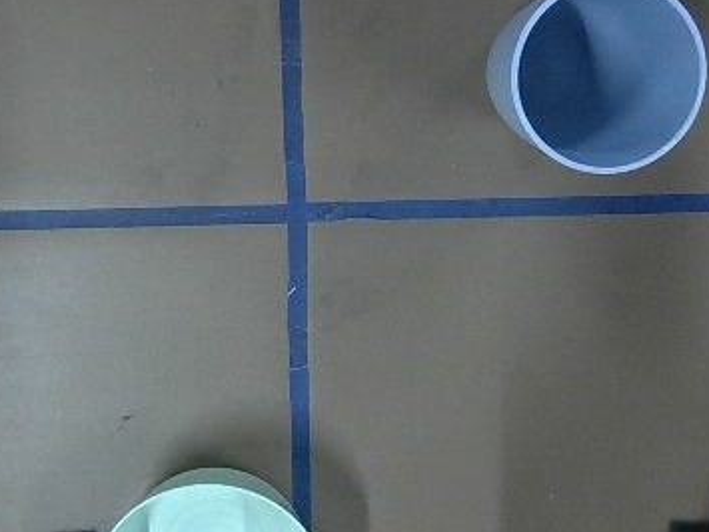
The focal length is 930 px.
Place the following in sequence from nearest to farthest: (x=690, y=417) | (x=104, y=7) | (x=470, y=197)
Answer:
1. (x=104, y=7)
2. (x=470, y=197)
3. (x=690, y=417)

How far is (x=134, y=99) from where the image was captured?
0.461m

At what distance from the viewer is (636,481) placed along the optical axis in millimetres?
527

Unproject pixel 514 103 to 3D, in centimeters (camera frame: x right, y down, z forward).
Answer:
(6.4, -6.6, 37.5)

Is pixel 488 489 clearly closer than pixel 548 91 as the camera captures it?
No

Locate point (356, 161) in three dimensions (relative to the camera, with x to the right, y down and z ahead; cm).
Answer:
(0.1, -5.4, 47.6)

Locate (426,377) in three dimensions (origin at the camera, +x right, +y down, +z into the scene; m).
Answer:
(0.038, 0.059, 0.505)

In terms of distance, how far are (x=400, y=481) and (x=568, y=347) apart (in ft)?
0.382

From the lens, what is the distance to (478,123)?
1.564 ft

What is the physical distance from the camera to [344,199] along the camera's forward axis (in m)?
0.481

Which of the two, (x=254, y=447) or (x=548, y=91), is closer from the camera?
(x=548, y=91)

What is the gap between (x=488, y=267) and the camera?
1.621 ft

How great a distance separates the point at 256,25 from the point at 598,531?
33.3 centimetres

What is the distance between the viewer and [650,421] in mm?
520

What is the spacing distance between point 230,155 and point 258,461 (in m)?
0.167

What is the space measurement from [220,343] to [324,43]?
0.166 meters

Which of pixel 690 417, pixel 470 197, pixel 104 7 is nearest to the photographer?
pixel 104 7

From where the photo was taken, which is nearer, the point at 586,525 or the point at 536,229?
the point at 536,229

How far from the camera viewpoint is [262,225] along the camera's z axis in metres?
0.481

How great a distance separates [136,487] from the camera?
0.509 meters

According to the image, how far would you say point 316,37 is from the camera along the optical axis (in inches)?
18.14

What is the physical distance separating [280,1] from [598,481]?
310 mm

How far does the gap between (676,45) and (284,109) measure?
18.7 centimetres
